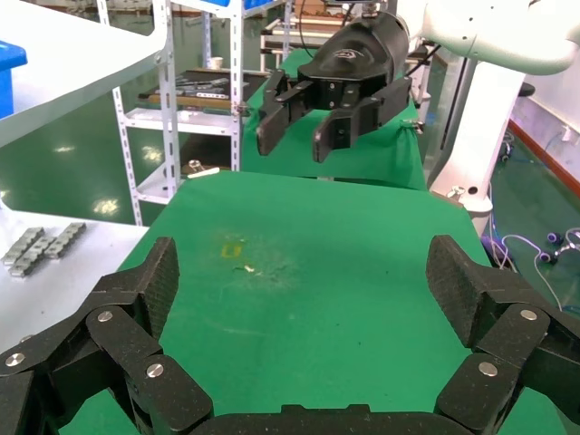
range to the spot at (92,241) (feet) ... 2.5
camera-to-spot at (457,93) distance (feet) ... 5.4
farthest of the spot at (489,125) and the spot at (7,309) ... spot at (489,125)
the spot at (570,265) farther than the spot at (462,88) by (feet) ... 1.7
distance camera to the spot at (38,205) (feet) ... 6.9
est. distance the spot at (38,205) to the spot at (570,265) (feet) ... 9.4
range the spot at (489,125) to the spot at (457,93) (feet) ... 0.6
